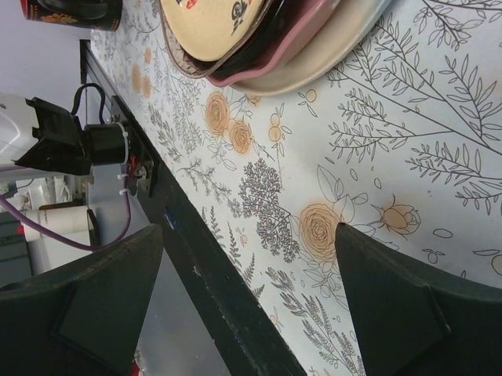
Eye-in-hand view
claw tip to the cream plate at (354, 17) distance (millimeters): 118
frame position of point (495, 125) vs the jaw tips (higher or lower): higher
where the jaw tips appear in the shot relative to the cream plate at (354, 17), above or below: below
